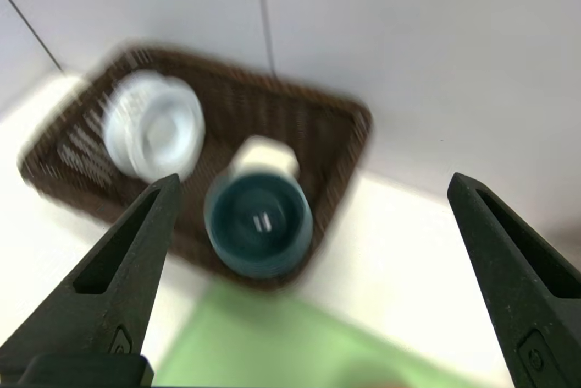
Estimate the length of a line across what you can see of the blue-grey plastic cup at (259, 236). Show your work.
Physical span ~ 7.7 cm
Opposite edges: (253, 172), (264, 278)
Span in the image = sqrt((264 - 253)**2 + (278 - 172)**2) = 107 px
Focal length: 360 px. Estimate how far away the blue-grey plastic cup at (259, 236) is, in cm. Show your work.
Distance from the camera = focal length * physical span / span in the image = 360 * 7.7 / 107 = 25.9 cm
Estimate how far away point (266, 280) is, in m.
0.257
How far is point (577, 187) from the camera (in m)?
0.295
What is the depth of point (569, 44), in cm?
22.0
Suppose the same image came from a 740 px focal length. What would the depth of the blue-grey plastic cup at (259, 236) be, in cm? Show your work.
Distance from the camera = focal length * physical span / span in the image = 740 * 7.7 / 107 = 53.3 cm
